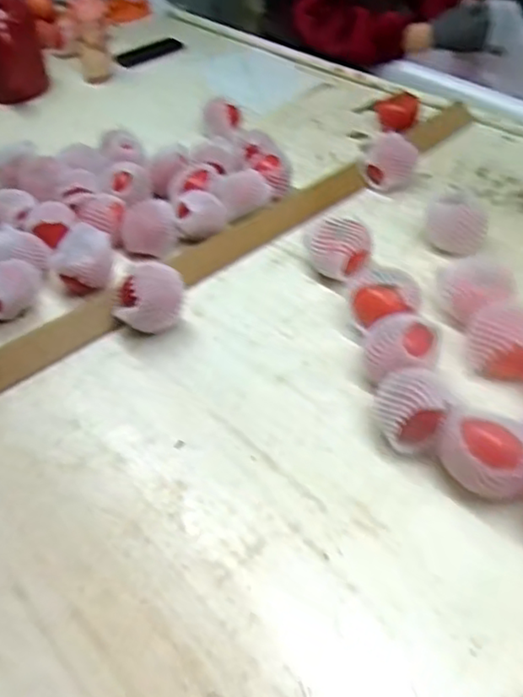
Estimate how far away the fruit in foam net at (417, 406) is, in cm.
67.9
